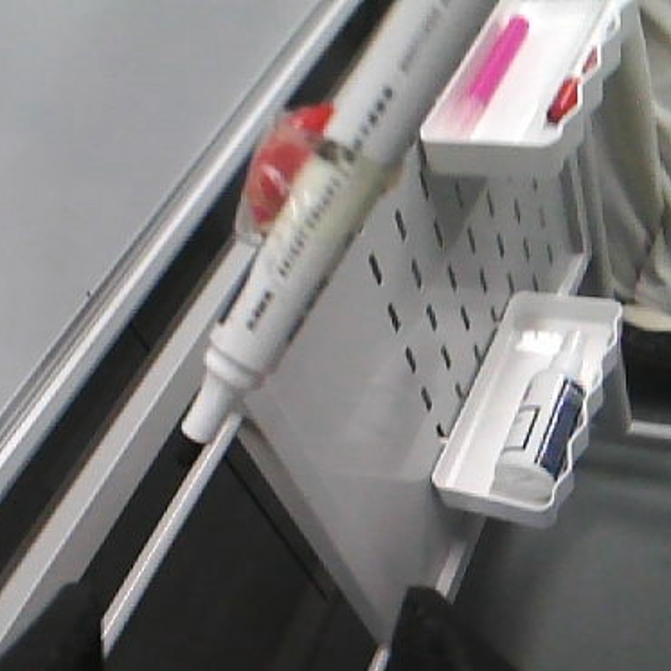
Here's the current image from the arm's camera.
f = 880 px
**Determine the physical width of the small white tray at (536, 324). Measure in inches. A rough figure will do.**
Maybe 3in.

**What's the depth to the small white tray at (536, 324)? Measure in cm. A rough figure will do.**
Looks like 70cm.

